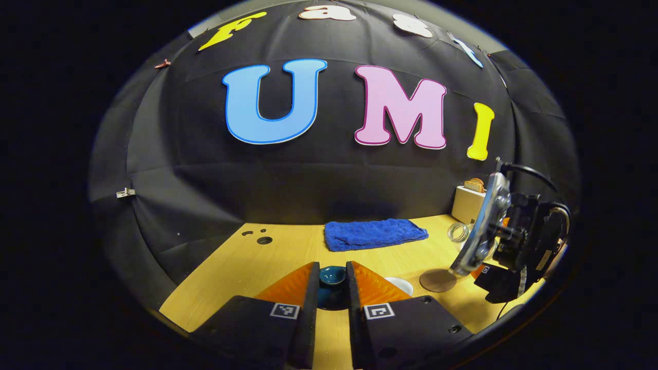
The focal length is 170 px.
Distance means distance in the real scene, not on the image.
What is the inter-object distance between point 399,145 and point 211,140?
621 millimetres

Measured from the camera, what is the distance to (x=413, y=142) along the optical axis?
489mm

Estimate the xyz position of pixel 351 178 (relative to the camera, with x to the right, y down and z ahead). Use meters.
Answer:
(0.059, -0.038, 0.530)

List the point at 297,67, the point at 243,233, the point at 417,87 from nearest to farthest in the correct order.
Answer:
the point at 297,67, the point at 417,87, the point at 243,233

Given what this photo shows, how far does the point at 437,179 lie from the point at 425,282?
442mm

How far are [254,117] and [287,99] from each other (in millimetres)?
111

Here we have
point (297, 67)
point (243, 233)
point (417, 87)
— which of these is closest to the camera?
point (297, 67)

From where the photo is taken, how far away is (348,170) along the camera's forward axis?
51.9cm

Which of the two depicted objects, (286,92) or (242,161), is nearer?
(286,92)

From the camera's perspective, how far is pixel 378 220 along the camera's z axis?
0.622 metres

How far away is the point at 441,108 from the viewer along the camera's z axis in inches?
17.21

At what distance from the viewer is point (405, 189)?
1.857 feet

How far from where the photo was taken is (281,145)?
45.9 centimetres

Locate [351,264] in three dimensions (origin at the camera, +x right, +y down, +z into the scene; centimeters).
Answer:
(1.6, 7.5, 13.0)

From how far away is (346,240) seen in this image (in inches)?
18.69

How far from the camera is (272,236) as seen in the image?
52.6 cm

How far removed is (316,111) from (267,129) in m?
0.150

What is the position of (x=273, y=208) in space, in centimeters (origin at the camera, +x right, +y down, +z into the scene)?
(-21.4, 8.3, 57.6)

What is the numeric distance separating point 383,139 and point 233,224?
2.160 ft

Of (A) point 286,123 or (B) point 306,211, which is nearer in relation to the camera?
(A) point 286,123

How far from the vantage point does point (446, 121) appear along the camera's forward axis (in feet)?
1.509

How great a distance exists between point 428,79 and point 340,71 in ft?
1.086

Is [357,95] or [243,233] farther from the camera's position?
[243,233]
